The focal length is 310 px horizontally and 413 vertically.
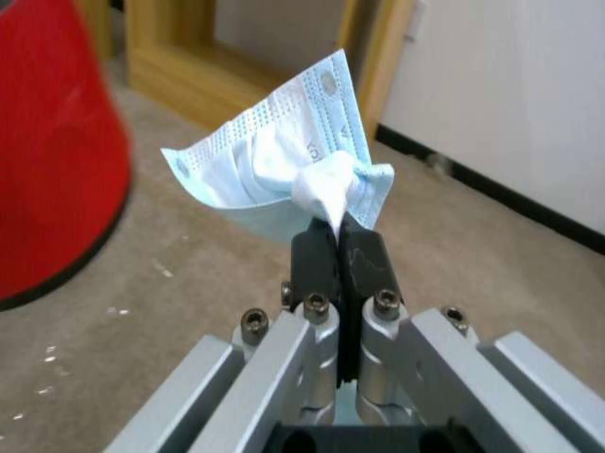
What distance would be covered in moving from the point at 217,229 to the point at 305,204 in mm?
429

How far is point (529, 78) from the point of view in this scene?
2.877ft

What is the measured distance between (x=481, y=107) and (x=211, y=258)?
88.6 centimetres

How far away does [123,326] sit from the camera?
14.75 inches

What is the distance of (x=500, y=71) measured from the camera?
2.934ft

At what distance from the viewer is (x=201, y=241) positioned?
1.650 feet

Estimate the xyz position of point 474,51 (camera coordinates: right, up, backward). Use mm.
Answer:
(499, 386, -900)

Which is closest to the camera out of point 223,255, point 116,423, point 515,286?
point 116,423

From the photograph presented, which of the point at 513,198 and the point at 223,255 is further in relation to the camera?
the point at 513,198

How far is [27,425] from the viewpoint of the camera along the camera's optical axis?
0.945ft

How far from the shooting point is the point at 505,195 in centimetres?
100.3

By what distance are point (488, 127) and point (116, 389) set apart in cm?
106.1

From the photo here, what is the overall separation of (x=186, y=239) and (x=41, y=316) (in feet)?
0.633

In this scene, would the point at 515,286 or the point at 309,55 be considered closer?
the point at 515,286

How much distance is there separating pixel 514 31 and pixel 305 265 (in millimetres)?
1031

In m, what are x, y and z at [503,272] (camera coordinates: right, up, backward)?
(0.464, -0.079, -0.714)

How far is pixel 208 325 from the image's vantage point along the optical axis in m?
0.408

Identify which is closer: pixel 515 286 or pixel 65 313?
pixel 65 313

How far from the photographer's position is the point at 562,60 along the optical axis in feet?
2.756

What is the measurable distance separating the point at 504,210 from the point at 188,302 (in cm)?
96.6

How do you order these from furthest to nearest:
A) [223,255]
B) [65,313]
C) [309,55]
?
[309,55] > [223,255] > [65,313]

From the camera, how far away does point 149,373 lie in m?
0.347

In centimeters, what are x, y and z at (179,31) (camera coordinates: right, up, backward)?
(-34.8, 41.3, -86.3)
